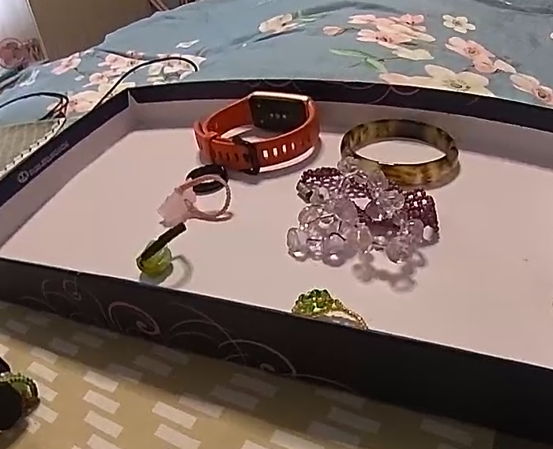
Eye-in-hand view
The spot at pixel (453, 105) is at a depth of 26 cm.
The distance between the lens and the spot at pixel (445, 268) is 18 cm.
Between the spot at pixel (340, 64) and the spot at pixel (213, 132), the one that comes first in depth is the spot at pixel (213, 132).
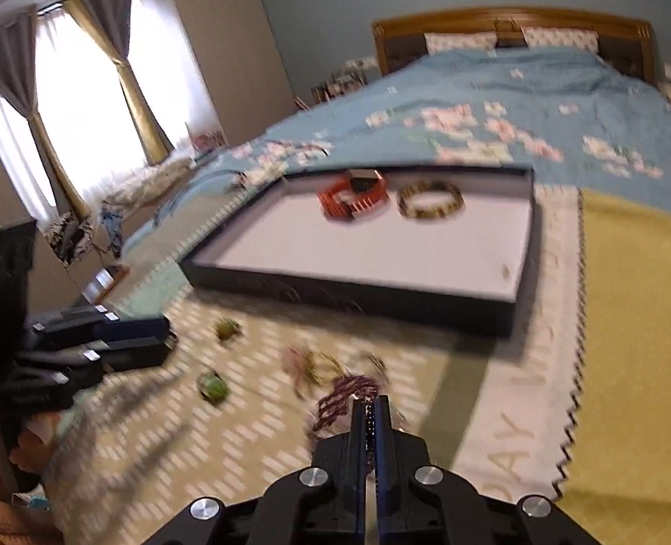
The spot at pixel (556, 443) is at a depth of 12 cm.
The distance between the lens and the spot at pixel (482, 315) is 17 cm.
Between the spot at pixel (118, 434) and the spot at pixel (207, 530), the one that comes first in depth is the spot at pixel (207, 530).
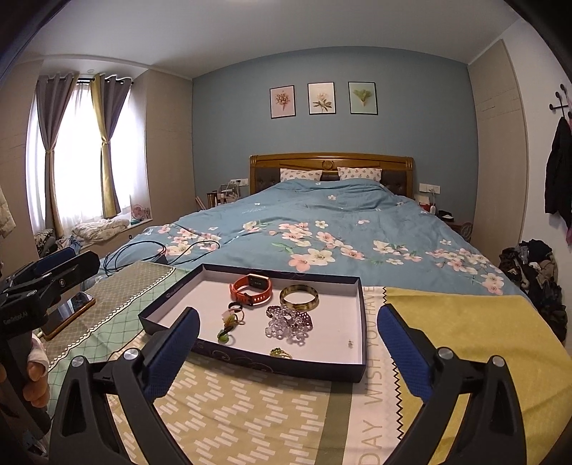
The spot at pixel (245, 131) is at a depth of 236 cm.
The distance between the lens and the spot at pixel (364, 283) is 51 cm.
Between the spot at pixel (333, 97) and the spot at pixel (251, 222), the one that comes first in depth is the spot at pixel (251, 222).
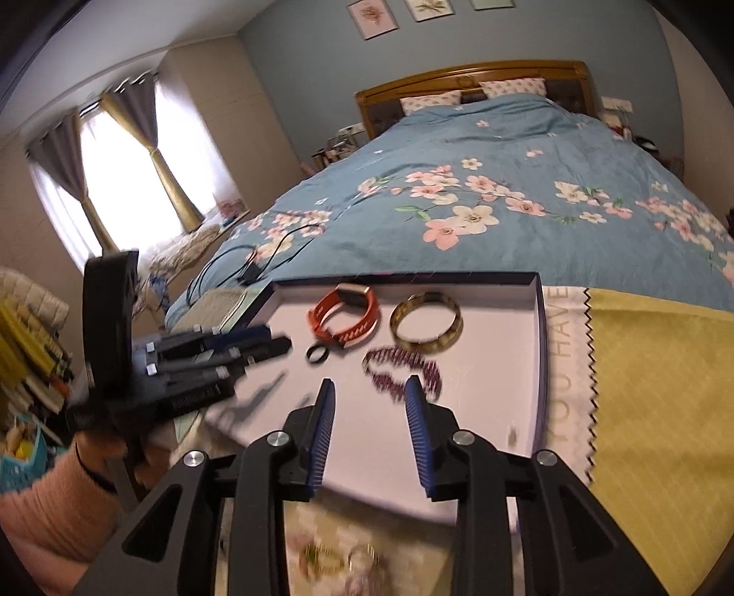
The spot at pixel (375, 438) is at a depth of 18 cm.
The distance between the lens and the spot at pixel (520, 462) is 7 cm.
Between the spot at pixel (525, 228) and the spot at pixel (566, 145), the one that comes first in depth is the spot at pixel (525, 228).
